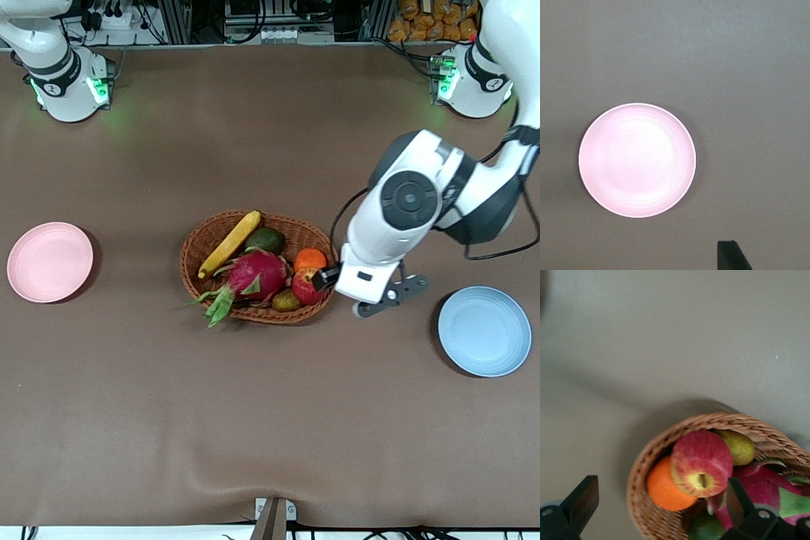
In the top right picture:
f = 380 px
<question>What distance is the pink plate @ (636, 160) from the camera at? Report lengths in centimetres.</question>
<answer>64.4 centimetres.</answer>
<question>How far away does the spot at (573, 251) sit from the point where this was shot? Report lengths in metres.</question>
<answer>0.670 metres.</answer>
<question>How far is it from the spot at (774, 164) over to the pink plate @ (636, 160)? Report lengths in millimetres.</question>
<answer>239 millimetres.</answer>
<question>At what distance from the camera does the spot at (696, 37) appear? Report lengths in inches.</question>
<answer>24.7 inches.</answer>
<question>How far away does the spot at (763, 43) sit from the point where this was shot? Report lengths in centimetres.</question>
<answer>63.9 centimetres.</answer>
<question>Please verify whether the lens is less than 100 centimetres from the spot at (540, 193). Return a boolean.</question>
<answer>True</answer>
